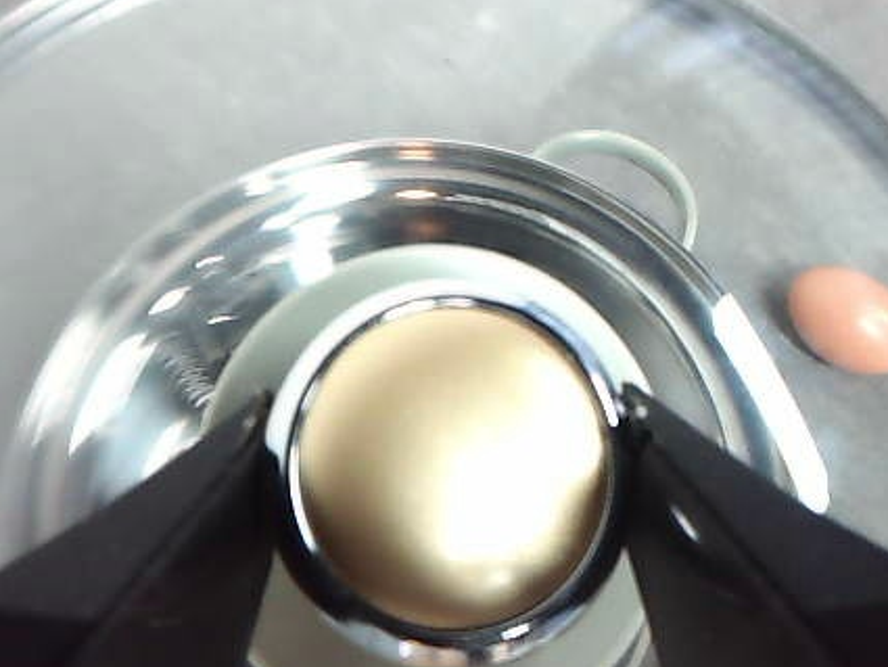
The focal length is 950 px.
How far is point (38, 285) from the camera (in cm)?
47.0
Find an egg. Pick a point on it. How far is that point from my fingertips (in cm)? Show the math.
Where the fingertips would meet: at (447, 418), depth ≈ 13.3 cm
Egg: at (853, 320), depth ≈ 43.5 cm
Ahead = object depth - fingertip depth = 43.5 - 13.3 = 30.2 cm
Right of the fingertips ≈ 18.5 cm
Down from the fingertips ≈ 1.6 cm
Total distance = √(ahead² + right² + down²) = √(30.2² + 18.5² + 1.6²) = 35.5 cm
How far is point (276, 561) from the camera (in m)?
0.12
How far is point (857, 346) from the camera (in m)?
0.44
